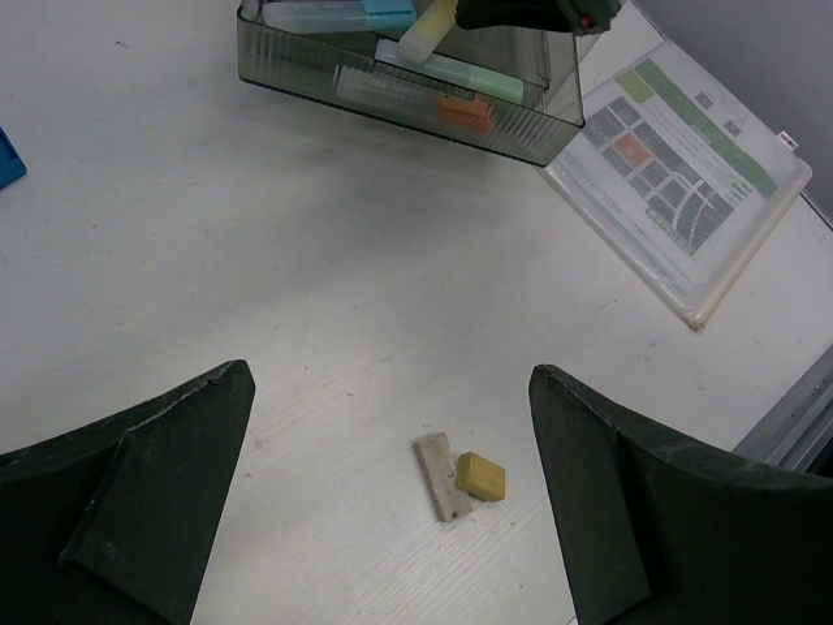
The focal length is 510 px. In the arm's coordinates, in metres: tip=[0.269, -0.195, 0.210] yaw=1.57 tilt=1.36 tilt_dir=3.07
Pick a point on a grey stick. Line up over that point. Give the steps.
Grey stick: pixel (440, 478)
Where the gripper would land: (304, 477)
Offset right in the image ≈ 0.086 m
Offset up in the image ≈ 0.002 m
Image right, in the arm's axes = (cos(yaw), sin(yaw)) = (cos(1.57), sin(1.57)) = (0.001, 1.000)
Image up, in the arm's axes = (-sin(yaw), cos(yaw)) = (-1.000, 0.001)
Move = offset right × image right + offset up × image up = 0.086 × (0.001, 1.000) + 0.002 × (-1.000, 0.001) = (-0.002, 0.086) m
Target = tip + move = (0.269, -0.195) + (-0.002, 0.086) = (0.267, -0.109) m
Length of the move = √((-0.002)² + 0.086²) = 0.086 m
Lined up before moving (within 0.02 m)? 0.086 ≥ 0.02, so no
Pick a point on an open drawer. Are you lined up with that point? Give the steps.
Open drawer: pixel (298, 72)
Where the gripper would land: (304, 477)
Offset right in the image ≈ -0.038 m
Offset up in the image ≈ 0.242 m
Image right, in the arm's axes = (cos(yaw), sin(yaw)) = (cos(1.57), sin(1.57)) = (0.001, 1.000)
Image up, in the arm's axes = (-sin(yaw), cos(yaw)) = (-1.000, 0.001)
Move = offset right × image right + offset up × image up = -0.038 × (0.001, 1.000) + 0.242 × (-1.000, 0.001) = (-0.242, -0.038) m
Target = tip + move = (0.269, -0.195) + (-0.242, -0.038) = (0.027, -0.233) m
Length of the move = √((-0.242)² + (-0.038)²) = 0.245 m
Lined up (within 0.02 m)? 0.245 ≥ 0.02, so no
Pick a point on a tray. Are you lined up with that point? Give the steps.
Tray: pixel (391, 102)
Where the gripper would land: (304, 477)
Offset right in the image ≈ 0.026 m
Offset up in the image ≈ 0.240 m
Image right, in the arm's axes = (cos(yaw), sin(yaw)) = (cos(1.57), sin(1.57)) = (0.001, 1.000)
Image up, in the arm's axes = (-sin(yaw), cos(yaw)) = (-1.000, 0.001)
Move = offset right × image right + offset up × image up = 0.026 × (0.001, 1.000) + 0.240 × (-1.000, 0.001) = (-0.240, 0.026) m
Target = tip + move = (0.269, -0.195) + (-0.240, 0.026) = (0.029, -0.169) m
Length of the move = √((-0.240)² + 0.026²) = 0.241 m
Lined up (within 0.02 m)? 0.241 ≥ 0.02, so no
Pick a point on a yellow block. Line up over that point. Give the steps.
Yellow block: pixel (479, 475)
Where the gripper would land: (304, 477)
Offset right in the image ≈ 0.109 m
Offset up in the image ≈ 0.004 m
Image right, in the arm's axes = (cos(yaw), sin(yaw)) = (cos(1.57), sin(1.57)) = (0.001, 1.000)
Image up, in the arm's axes = (-sin(yaw), cos(yaw)) = (-1.000, 0.001)
Move = offset right × image right + offset up × image up = 0.109 × (0.001, 1.000) + 0.004 × (-1.000, 0.001) = (-0.004, 0.109) m
Target = tip + move = (0.269, -0.195) + (-0.004, 0.109) = (0.265, -0.086) m
Length of the move = √((-0.004)² + 0.109²) = 0.109 m
Lined up before moving (within 0.02 m)? 0.109 ≥ 0.02, so no
